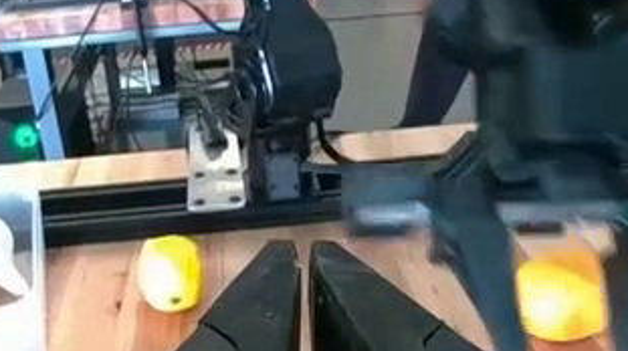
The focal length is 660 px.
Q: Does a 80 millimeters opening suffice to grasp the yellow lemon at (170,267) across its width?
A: Yes
